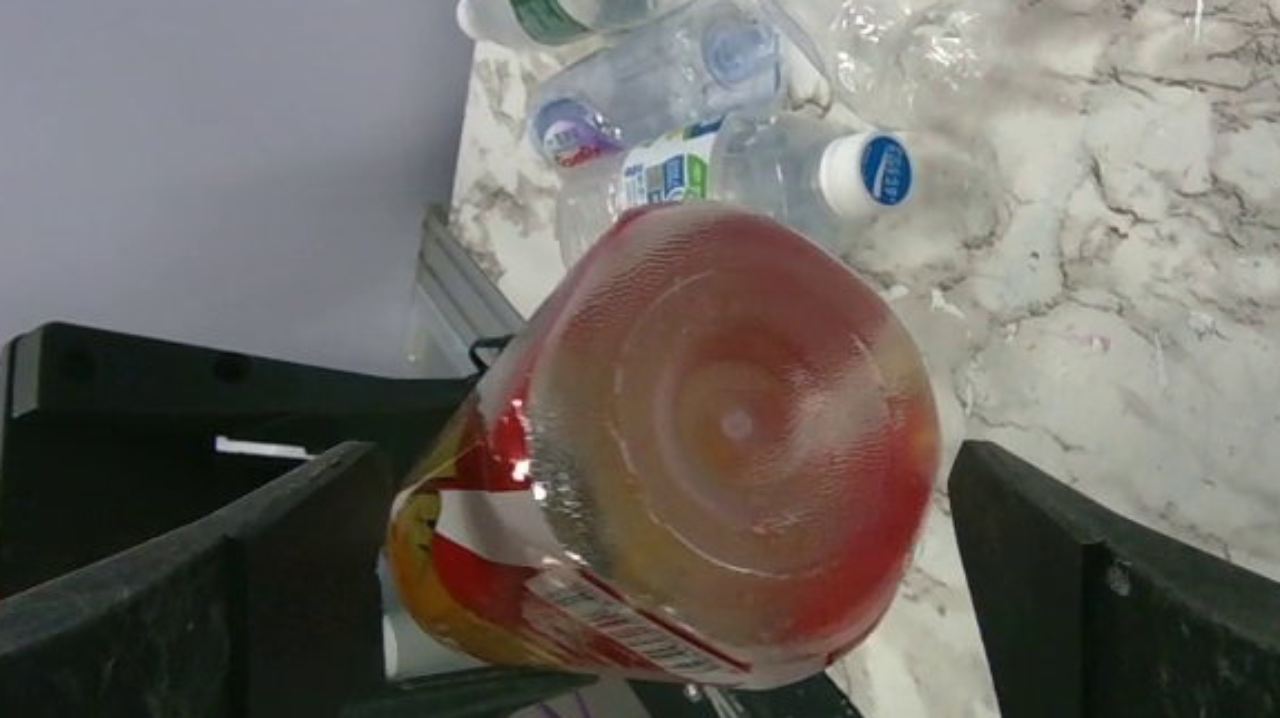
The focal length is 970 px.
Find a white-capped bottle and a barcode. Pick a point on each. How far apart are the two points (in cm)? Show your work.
White-capped bottle: at (808, 172), depth ≈ 35.6 cm
Barcode: at (558, 587), depth ≈ 14.3 cm
Gap in the image plane ≈ 11.4 cm
Depth gap = 35.6 - 14.3 = 21.3 cm
Straight-line distance = sqrt(gap in the image plane^2 + depth gap^2) = sqrt(11.4^2 + 21.3^2) = 24.2 cm
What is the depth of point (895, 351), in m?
0.162
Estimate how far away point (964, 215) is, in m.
0.353
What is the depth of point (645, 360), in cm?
14.6
